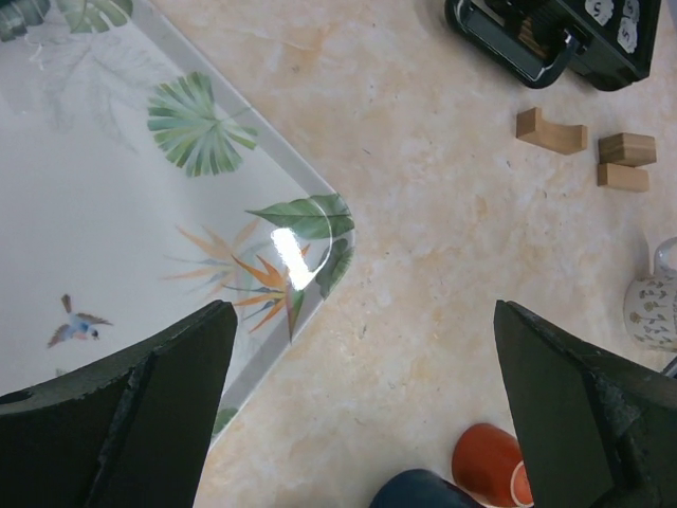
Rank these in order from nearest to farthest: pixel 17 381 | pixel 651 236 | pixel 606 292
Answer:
pixel 17 381 < pixel 606 292 < pixel 651 236

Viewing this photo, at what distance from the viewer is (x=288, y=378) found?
1.101 feet

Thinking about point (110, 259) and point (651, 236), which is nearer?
point (110, 259)

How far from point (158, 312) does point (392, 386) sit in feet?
0.62

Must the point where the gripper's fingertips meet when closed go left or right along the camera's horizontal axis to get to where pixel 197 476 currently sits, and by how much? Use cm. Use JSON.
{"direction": "left", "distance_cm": 4.4}

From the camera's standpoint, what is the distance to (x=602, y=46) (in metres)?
0.43

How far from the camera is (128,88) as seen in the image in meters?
0.30

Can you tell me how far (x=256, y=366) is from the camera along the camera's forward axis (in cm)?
32.0

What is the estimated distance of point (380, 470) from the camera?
1.184 feet

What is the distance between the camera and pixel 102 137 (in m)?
0.29

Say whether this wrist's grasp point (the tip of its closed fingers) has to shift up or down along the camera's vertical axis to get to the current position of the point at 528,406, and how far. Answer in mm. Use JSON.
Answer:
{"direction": "down", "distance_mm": 20}

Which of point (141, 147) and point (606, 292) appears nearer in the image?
point (141, 147)

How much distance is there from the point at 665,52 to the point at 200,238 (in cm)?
63.5

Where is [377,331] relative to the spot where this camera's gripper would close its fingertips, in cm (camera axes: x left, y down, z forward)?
(-2.3, 4.3, 21.9)

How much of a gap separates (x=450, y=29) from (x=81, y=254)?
361mm

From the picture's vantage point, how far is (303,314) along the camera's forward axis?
1.076 feet

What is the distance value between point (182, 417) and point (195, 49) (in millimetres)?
270

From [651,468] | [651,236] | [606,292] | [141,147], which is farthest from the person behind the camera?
[651,236]

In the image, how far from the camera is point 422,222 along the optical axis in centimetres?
39.3

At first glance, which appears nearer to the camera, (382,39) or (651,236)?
(382,39)

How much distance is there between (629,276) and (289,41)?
0.45 m

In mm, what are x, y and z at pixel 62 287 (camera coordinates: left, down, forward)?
(162, 20, 276)

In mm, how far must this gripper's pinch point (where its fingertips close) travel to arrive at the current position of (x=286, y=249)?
194

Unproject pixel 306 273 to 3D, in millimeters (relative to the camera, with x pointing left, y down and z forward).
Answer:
(24, 15, 342)

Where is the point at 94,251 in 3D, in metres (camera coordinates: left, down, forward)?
(0.148, -0.002, 0.284)

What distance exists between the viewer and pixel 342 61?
0.37m

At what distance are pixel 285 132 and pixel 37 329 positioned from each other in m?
0.20
